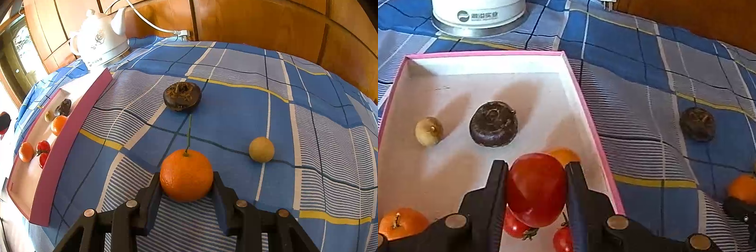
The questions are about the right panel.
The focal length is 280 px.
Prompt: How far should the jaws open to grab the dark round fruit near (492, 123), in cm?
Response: 4.3 centimetres.

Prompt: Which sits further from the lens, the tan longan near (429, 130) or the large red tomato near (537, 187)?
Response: The tan longan.

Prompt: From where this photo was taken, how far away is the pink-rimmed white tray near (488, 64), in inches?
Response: 12.3 inches.

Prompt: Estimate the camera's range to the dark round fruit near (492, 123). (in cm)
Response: 24.0 centimetres.

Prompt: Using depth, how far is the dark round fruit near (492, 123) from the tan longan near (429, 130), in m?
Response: 0.057 metres.

